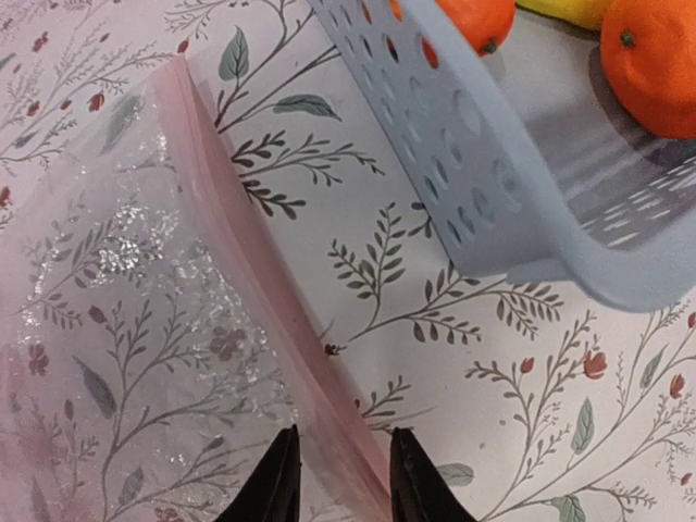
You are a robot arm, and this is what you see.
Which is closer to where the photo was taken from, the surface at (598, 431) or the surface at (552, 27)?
The surface at (598, 431).

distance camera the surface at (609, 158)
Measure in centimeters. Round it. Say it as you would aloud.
Thirteen centimetres.

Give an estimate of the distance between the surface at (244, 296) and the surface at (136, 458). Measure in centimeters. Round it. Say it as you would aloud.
Nine centimetres.

